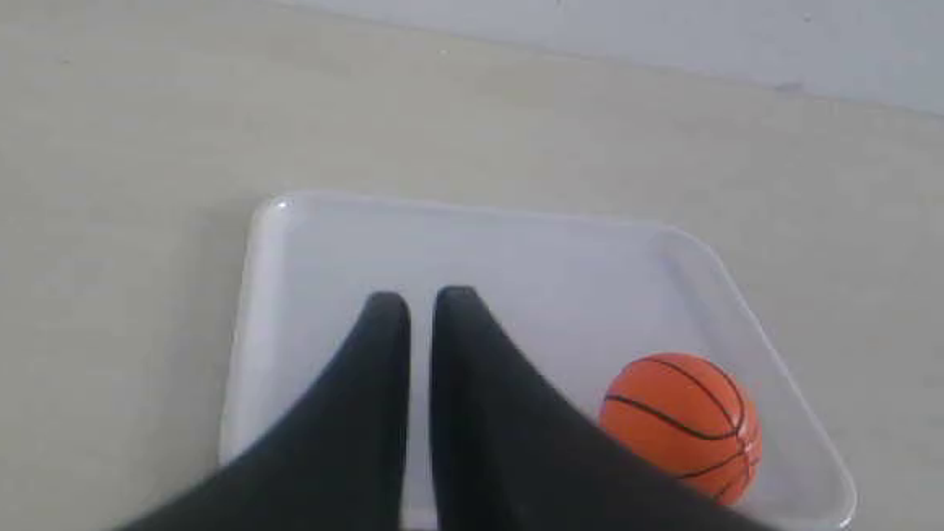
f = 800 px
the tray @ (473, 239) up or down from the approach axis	down
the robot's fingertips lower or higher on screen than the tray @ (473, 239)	lower
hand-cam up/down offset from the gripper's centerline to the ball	0.115 meters down
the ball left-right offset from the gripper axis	0.092 meters right
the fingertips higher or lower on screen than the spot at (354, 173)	lower
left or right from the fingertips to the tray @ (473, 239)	right
